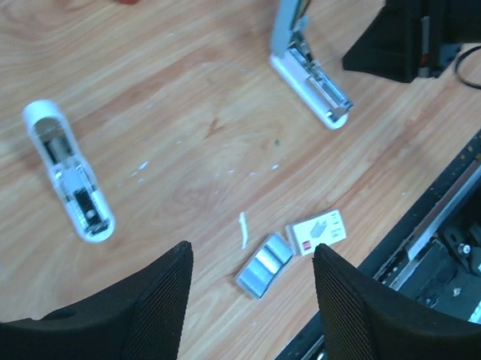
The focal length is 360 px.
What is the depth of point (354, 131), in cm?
40.5
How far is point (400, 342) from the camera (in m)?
0.06
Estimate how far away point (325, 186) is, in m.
0.38
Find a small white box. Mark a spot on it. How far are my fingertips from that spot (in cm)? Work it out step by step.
Where the fingertips would meet: pixel (251, 249), depth: about 14.9 cm
Small white box: pixel (317, 230), depth: about 35.0 cm
Forward = object depth - fingertip depth = 35.0 - 14.9 = 20.1 cm
Right of the fingertips: about 6.2 cm
Down from the fingertips: about 0.7 cm
Distance = sqrt(forward^2 + right^2 + down^2) = sqrt(20.1^2 + 6.2^2 + 0.7^2) = 21.0 cm
